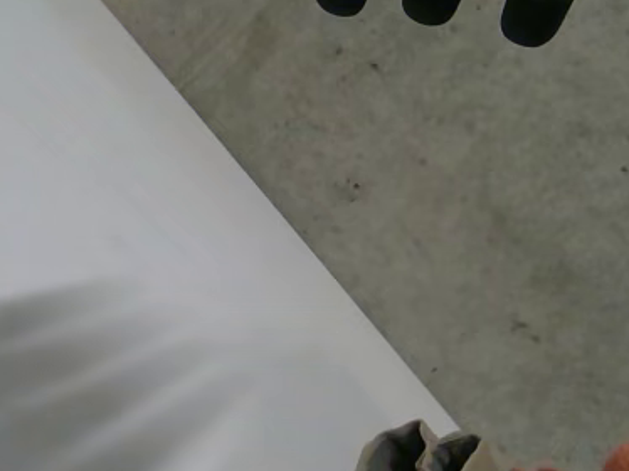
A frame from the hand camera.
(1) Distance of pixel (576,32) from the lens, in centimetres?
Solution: around 62.0 centimeters
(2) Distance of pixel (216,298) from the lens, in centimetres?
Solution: around 40.4 centimeters
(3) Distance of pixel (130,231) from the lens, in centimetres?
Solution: around 37.4 centimeters
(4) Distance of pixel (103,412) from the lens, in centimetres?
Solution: around 24.7 centimeters
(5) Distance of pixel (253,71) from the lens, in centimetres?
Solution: around 69.4 centimeters
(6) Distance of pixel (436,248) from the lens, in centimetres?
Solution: around 66.1 centimeters
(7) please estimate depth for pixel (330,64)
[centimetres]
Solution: around 67.5 centimeters
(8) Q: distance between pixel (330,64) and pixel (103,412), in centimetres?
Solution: around 50.0 centimeters
